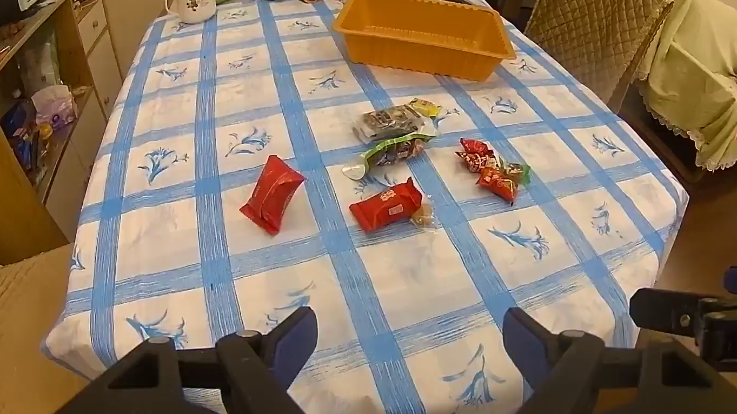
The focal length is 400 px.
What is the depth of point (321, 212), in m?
0.390
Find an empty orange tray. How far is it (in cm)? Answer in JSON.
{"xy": [420, 57], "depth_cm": 56.7}
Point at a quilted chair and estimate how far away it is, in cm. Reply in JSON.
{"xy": [593, 15], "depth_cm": 98.3}
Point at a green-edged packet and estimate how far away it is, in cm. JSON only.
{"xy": [398, 148], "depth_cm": 43.0}
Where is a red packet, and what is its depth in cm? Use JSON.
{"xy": [271, 193], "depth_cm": 35.3}
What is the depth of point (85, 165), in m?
0.959
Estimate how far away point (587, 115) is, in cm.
59.0
